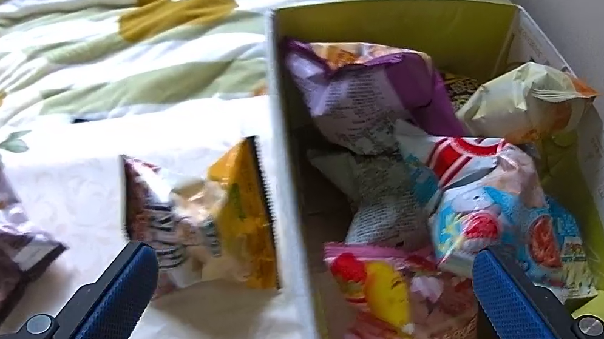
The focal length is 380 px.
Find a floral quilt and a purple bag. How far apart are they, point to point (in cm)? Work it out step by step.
Floral quilt: pixel (66, 16), depth: about 70.0 cm
Purple bag: pixel (356, 87), depth: about 23.1 cm
Difference across the image: about 66.4 cm
Depth difference = 70.0 - 23.1 = 46.9 cm
Straight-line distance = sqrt(difference across the image^2 + depth difference^2) = sqrt(66.4^2 + 46.9^2) = 81.3 cm
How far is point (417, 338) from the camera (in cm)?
20.1
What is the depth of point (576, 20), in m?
0.766
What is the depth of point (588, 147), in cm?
25.5
